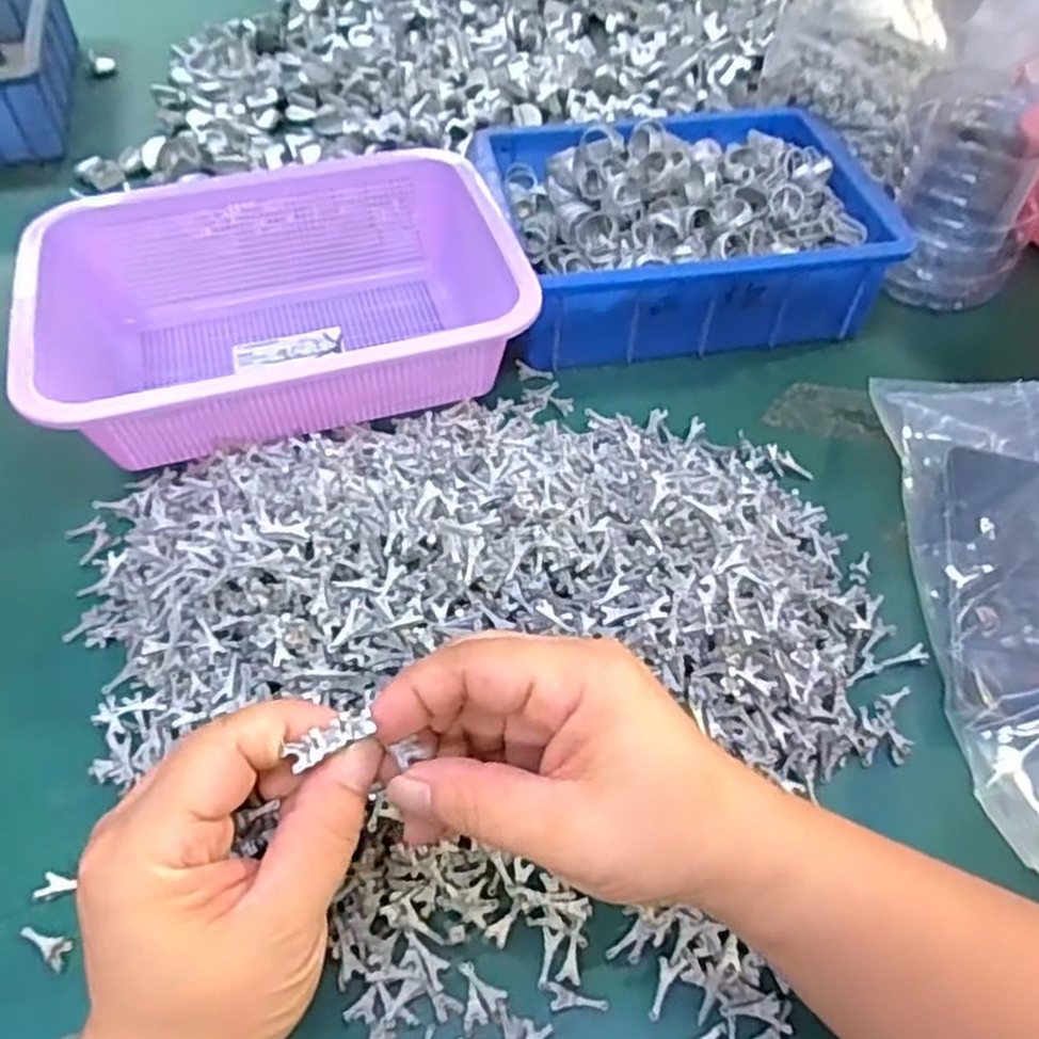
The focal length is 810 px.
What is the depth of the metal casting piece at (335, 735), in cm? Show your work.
Endpoints: (283, 757), (370, 709)
Real span ≈ 2.8 cm
Span in pixels = √((370 - 283)² + (757 - 709)²) = 99 px
Distance = focal length · real span / span in pixels = 810 · 2.8 / 99 = 22.9 cm
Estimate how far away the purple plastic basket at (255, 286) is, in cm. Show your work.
Endpoints: (6, 370), (531, 266)
Real span ≈ 32.8 cm
Span in pixels = √((531 - 6)² + (370 - 266)²) = 535 px
Distance = focal length · real span / span in pixels = 810 · 32.8 / 535 = 49.7 cm
